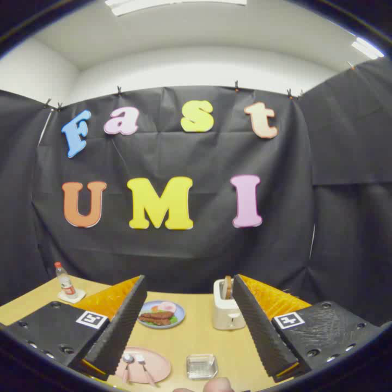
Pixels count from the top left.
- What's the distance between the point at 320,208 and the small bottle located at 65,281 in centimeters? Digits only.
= 124.0
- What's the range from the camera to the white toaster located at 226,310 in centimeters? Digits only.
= 40.8
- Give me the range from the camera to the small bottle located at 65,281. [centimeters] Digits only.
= 48.4
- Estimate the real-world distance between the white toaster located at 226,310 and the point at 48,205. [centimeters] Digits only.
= 113.8
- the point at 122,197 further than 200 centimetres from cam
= No
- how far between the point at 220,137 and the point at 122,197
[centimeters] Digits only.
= 57.3
